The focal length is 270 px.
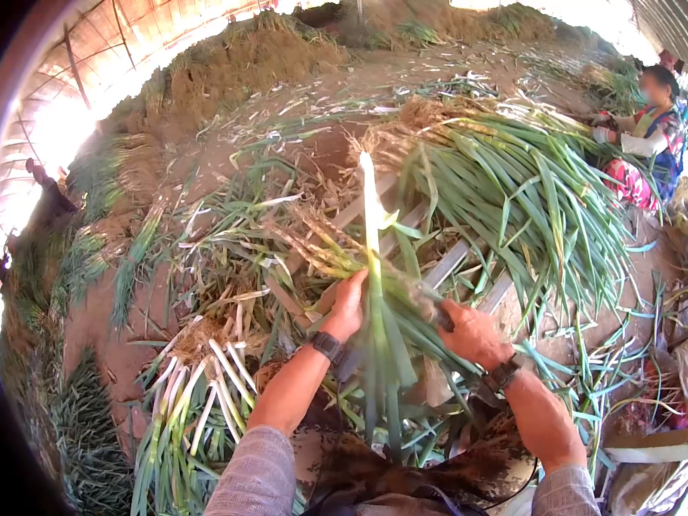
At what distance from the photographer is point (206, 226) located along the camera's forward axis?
141.1 centimetres

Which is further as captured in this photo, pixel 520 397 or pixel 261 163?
pixel 261 163

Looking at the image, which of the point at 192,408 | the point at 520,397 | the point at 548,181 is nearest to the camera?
the point at 520,397

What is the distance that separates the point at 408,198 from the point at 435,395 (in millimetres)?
882

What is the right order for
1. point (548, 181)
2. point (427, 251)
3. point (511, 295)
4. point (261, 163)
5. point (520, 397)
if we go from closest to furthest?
point (520, 397) → point (548, 181) → point (511, 295) → point (427, 251) → point (261, 163)

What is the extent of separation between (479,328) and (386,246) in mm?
389

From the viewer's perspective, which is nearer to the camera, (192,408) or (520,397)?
(520,397)

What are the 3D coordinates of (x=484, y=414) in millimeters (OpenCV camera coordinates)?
(350, 414, 528)

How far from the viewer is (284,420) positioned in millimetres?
353

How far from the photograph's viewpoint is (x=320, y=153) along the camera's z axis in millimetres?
1523

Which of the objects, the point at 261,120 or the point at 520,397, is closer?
the point at 520,397

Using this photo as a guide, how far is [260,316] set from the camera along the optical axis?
1.003 metres

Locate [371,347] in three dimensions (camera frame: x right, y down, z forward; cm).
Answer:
(5.3, 18.2, 51.8)

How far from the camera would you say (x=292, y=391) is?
383 mm

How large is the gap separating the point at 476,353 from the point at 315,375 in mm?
269

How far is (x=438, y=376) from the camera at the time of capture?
20.27 inches

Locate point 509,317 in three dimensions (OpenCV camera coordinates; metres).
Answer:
(0.625, 0.232, 0.851)

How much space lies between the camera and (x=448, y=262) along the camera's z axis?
694 millimetres

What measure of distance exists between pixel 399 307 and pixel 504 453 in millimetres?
398

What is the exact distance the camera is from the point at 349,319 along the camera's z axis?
47.1cm

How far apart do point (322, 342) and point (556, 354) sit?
92.3 cm

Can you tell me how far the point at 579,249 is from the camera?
19.87 inches

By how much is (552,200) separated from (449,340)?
44.7 cm
